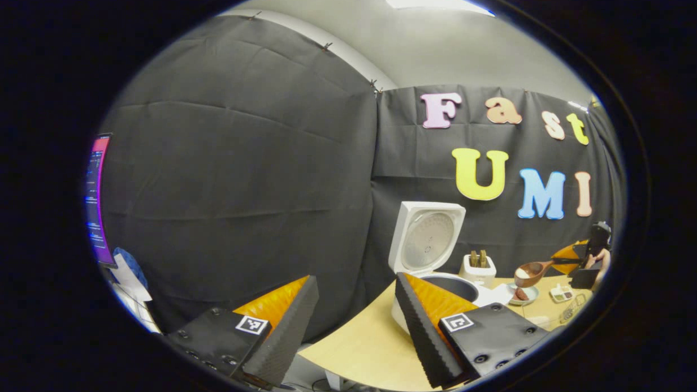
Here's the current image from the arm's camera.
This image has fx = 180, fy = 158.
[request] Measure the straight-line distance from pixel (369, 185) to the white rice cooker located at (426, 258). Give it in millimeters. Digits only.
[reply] 799
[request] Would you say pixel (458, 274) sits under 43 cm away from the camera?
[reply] No.
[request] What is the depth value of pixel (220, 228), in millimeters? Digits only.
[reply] 512
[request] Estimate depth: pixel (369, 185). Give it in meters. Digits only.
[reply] 1.271
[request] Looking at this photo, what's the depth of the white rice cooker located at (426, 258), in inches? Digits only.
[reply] 21.8
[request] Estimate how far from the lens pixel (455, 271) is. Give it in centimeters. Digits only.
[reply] 90.0
